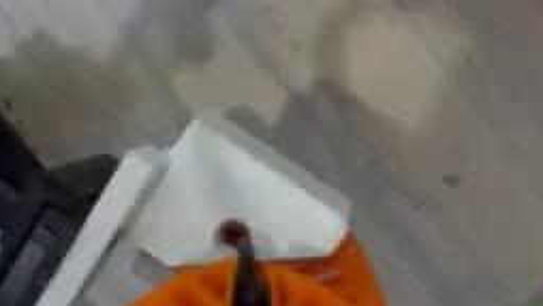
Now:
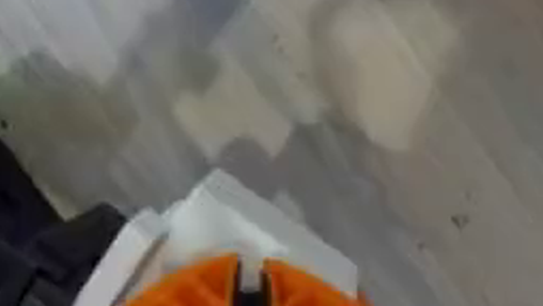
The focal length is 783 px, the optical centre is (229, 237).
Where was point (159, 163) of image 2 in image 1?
[157, 131]
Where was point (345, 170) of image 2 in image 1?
[340, 135]
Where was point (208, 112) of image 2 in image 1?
[206, 85]
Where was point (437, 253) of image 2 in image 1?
[431, 214]
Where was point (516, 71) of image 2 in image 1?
[501, 32]
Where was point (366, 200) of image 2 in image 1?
[361, 164]
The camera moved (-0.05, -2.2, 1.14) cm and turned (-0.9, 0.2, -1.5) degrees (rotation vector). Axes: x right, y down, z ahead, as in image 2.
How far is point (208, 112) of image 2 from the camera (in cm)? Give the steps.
Same point in image 1: (206, 85)
Lens distortion: small
Without the rotation = (206, 85) rotated by (0.9, -0.2, 1.5) degrees = (207, 72)
Parallax in y = 72 - 112 = -40 px
Pixels from centre = 72 - 237 = -165 px
Depth = (focal length × move down - pixels from centre × move ahead) / parallax = (783 × (-2.2) - (-165) × 1.14) / (-40) = (-1722.6 - (-188.1)) / (-40) = -1534.5 / (-40) = 38.4 cm
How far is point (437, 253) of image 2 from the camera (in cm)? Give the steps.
Same point in image 1: (431, 214)
Lens distortion: small
Without the rotation = (431, 214) rotated by (0.9, -0.2, 1.5) degrees = (429, 207)
Parallax in y = 207 - 253 = -46 px
Pixels from centre = 207 - 237 = -30 px
Depth = (focal length × move down - pixels from centre × move ahead) / parallax = (783 × (-2.2) - (-30) × 1.14) / (-46) = (-1722.6 - (-34.2)) / (-46) = -1688.4 / (-46) = 36.7 cm
